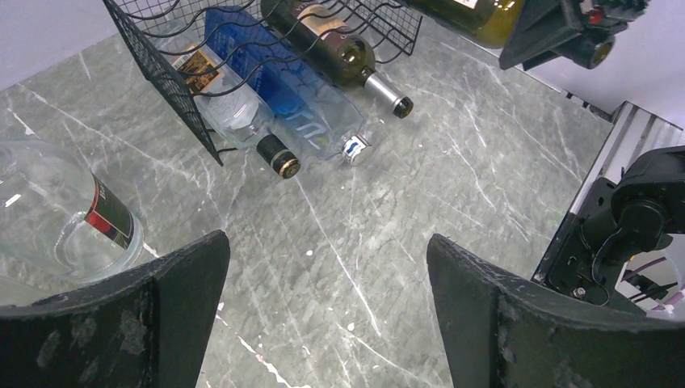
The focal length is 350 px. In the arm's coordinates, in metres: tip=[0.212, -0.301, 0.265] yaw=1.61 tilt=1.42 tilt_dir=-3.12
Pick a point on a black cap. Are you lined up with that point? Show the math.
Black cap: pixel (281, 159)
Going straight down, the gripper lands at: (311, 334)
Offset right in the image ≈ -0.044 m
Offset up in the image ≈ 0.173 m
Image right, in the arm's axes = (cos(yaw), sin(yaw)) = (cos(1.61), sin(1.61)) = (-0.039, 0.999)
Image up, in the arm's axes = (-sin(yaw), cos(yaw)) = (-0.999, -0.039)
Move = offset right · image right + offset up · image up = -0.044 · (-0.039, 0.999) + 0.173 · (-0.999, -0.039) = (-0.171, -0.051) m
Goal = tip + move = (0.212, -0.301) + (-0.171, -0.051) = (0.041, -0.352) m
Length of the move = √((-0.171)² + (-0.051)²) = 0.178 m
Lined up (within 0.02 m)? 0.178 ≥ 0.02, so no
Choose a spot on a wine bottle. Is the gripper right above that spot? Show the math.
Wine bottle: pixel (341, 56)
Going straight down, the gripper lands at: (311, 334)
Offset right in the image ≈ 0.021 m
Offset up in the image ≈ 0.348 m
Image right, in the arm's axes = (cos(yaw), sin(yaw)) = (cos(1.61), sin(1.61)) = (-0.039, 0.999)
Image up, in the arm's axes = (-sin(yaw), cos(yaw)) = (-0.999, -0.039)
Move = offset right · image right + offset up · image up = 0.021 · (-0.039, 0.999) + 0.348 · (-0.999, -0.039) = (-0.348, 0.007) m
Goal = tip + move = (0.212, -0.301) + (-0.348, 0.007) = (-0.136, -0.294) m
Length of the move = √((-0.348)² + 0.007²) = 0.348 m
Lined up (within 0.02 m)? 0.348 ≥ 0.02, so no
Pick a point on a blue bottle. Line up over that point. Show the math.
Blue bottle: pixel (321, 120)
Going straight down, the gripper lands at: (311, 334)
Offset right in the image ≈ -0.001 m
Offset up in the image ≈ 0.222 m
Image right, in the arm's axes = (cos(yaw), sin(yaw)) = (cos(1.61), sin(1.61)) = (-0.039, 0.999)
Image up, in the arm's axes = (-sin(yaw), cos(yaw)) = (-0.999, -0.039)
Move = offset right · image right + offset up · image up = -0.001 · (-0.039, 0.999) + 0.222 · (-0.999, -0.039) = (-0.222, -0.010) m
Goal = tip + move = (0.212, -0.301) + (-0.222, -0.010) = (-0.010, -0.311) m
Length of the move = √((-0.222)² + (-0.010)²) = 0.222 m
Lined up before the move (within 0.02 m)? 0.222 ≥ 0.02, so no
